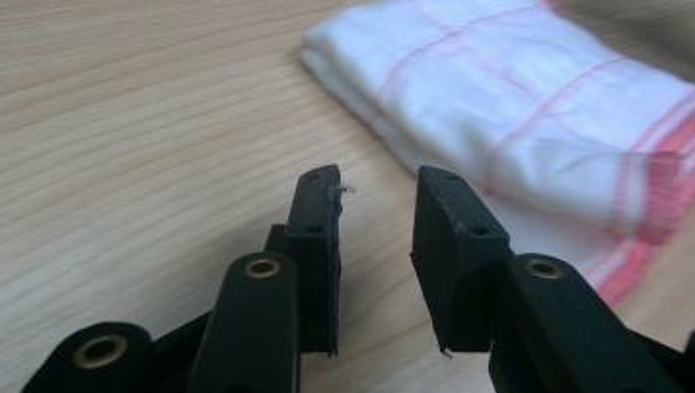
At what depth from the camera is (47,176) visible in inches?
4.71

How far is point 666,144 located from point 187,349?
0.575 feet

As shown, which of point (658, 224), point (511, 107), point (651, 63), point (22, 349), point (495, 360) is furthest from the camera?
point (651, 63)

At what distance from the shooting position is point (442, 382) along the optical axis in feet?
0.38

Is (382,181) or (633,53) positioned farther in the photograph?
(633,53)

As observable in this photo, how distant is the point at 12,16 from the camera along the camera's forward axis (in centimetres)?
14.9

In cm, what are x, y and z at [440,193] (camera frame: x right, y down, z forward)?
(1.9, -0.1, 8.9)

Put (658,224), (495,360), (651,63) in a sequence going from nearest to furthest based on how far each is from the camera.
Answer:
(495,360) → (658,224) → (651,63)

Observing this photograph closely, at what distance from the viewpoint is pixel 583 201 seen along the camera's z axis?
0.406 ft

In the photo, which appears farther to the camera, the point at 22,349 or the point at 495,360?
the point at 22,349

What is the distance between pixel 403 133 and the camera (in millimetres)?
147

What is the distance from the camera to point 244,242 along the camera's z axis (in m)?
0.12

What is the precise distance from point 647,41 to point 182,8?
26.0 centimetres

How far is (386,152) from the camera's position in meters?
0.15

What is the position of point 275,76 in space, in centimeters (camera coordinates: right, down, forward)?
(-2.8, -4.7, 16.3)

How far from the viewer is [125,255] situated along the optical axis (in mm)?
113

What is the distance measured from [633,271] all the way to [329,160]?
0.11 m

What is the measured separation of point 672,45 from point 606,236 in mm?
197

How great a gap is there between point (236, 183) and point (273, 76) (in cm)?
5.2

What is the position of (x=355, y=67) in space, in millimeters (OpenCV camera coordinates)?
(3, -47, 152)

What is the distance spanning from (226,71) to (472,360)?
13.0cm

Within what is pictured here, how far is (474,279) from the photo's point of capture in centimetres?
7.6
